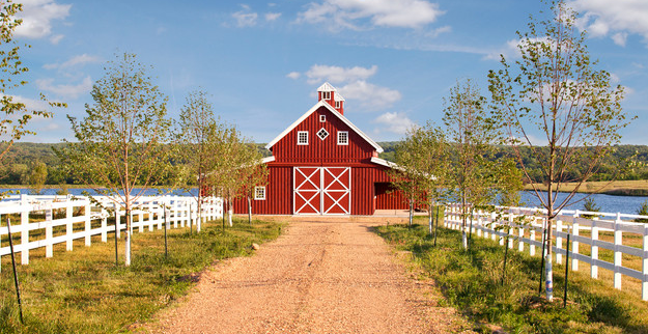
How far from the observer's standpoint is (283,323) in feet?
22.9

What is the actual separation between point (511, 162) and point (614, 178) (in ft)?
5.73

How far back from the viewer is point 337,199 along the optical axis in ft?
107

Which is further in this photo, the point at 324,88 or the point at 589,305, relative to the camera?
the point at 324,88

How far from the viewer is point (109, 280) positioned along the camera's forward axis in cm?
938

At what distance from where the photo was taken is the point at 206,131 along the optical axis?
70.7 ft

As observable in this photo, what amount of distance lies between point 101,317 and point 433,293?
586 centimetres

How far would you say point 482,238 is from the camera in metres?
18.3

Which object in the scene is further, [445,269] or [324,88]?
[324,88]

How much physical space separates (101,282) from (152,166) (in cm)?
371

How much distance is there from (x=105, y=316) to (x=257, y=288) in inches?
121

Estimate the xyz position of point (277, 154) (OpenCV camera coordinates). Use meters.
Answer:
(-3.25, -0.90, 32.87)

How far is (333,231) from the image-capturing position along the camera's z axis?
2121 cm

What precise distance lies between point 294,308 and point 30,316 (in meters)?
3.87

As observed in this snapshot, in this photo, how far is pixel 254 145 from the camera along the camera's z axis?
93.2 ft

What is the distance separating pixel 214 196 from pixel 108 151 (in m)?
18.0

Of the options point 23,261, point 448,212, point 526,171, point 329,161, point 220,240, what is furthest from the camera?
point 329,161

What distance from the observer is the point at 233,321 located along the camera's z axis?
7183mm

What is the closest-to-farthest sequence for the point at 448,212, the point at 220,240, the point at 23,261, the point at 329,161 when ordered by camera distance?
the point at 23,261
the point at 220,240
the point at 448,212
the point at 329,161

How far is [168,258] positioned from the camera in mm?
11712

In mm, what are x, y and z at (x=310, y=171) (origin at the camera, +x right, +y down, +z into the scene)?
(-937, 325, 32781)

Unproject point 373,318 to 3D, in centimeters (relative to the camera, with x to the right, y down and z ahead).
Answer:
(78, 237, 735)

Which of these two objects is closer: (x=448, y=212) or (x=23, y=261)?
(x=23, y=261)
